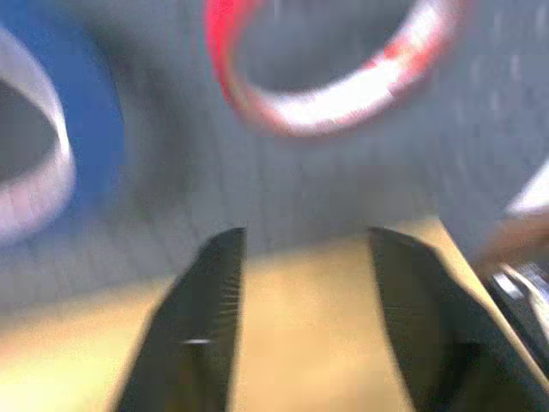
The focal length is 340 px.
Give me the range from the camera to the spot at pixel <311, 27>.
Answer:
6.0 in.
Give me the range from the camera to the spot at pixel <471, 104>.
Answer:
8.5 in.
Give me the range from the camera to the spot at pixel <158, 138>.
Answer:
6.8 in.
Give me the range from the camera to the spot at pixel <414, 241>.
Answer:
3.4 in.
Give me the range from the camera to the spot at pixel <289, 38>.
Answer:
6.0 in.
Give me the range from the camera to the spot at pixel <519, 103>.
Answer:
8.7 in.
